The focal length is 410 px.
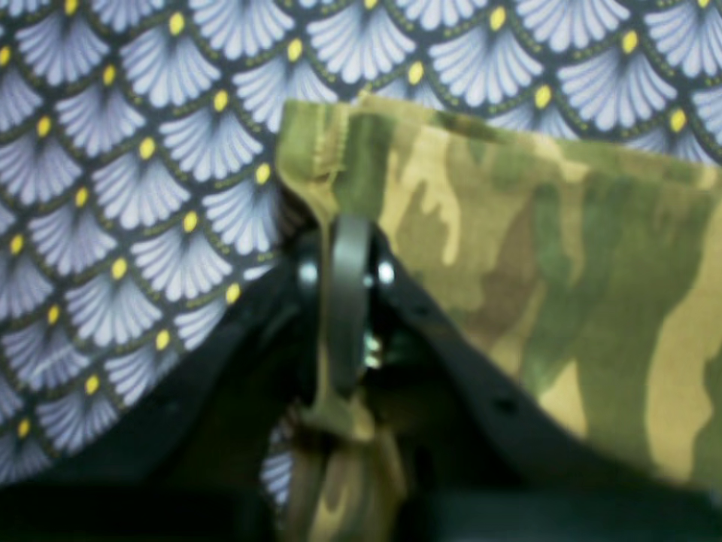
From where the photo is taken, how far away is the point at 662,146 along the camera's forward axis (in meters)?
0.126

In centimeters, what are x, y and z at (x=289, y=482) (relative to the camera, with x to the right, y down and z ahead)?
(-2.2, 6.3, 12.0)

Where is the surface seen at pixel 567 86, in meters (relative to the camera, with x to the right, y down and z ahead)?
(0.062, -0.056, 0.127)

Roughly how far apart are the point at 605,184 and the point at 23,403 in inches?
7.69

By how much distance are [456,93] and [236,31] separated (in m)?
0.071

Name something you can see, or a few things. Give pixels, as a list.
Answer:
- T-shirt (596, 285)

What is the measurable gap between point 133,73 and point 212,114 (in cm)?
2.8

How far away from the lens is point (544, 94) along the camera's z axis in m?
0.127

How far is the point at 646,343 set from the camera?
12.4 centimetres

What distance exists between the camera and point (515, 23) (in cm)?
12.7

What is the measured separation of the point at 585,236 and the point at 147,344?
0.455ft

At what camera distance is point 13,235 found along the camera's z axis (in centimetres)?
12.7

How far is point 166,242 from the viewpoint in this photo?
127 mm

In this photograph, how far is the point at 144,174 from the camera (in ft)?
0.415

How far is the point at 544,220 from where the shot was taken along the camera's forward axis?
12.2 centimetres
